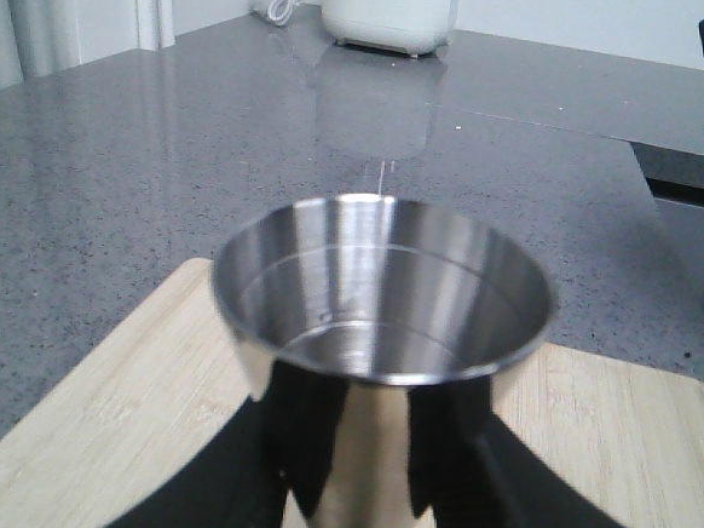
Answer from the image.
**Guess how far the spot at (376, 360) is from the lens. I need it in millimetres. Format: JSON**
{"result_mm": 108}

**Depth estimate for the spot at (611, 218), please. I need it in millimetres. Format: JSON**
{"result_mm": 495}

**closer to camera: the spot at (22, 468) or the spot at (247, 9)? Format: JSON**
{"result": "spot at (22, 468)"}

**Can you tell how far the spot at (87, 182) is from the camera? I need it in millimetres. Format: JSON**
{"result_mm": 444}

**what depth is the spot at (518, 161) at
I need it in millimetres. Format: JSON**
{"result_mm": 590}

